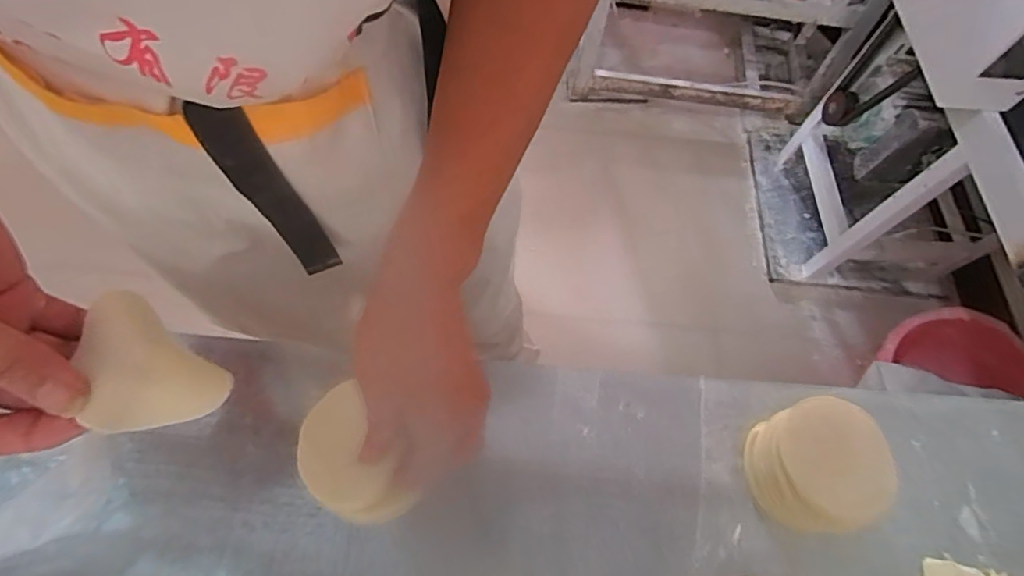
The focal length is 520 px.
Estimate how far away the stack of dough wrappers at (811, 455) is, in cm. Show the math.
Edge pixels: (743, 467), (896, 467)
Physical size ≈ 11.7 cm
Apparent size = 896 - 743 = 153 px
Distance from the camera = focal length * physical size / apparent size = 520 * 11.7 / 153 = 39.8 cm
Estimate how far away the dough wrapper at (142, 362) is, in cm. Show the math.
Edge pixels: (77, 369), (225, 369)
Physical size ≈ 7.8 cm
Apparent size = 225 - 77 = 148 px
Distance from the camera = focal length * physical size / apparent size = 520 * 7.8 / 148 = 27.4 cm
